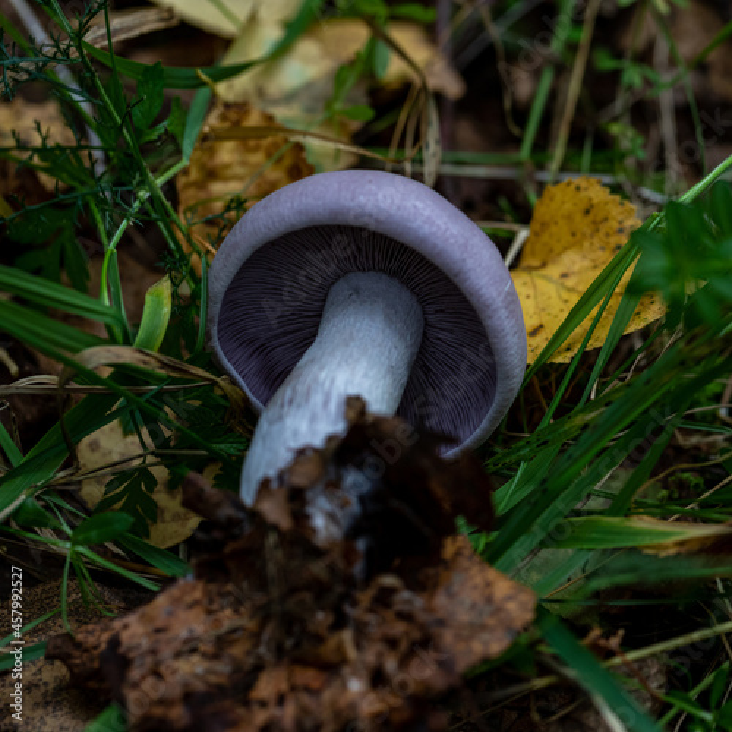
| camera depth of the mushroom stem | 22 cm |
| the mushroom at (363, 316) depth estimate | 23 cm |
| the spot at pixel (467, 606) depth from viewpoint | 19 cm |
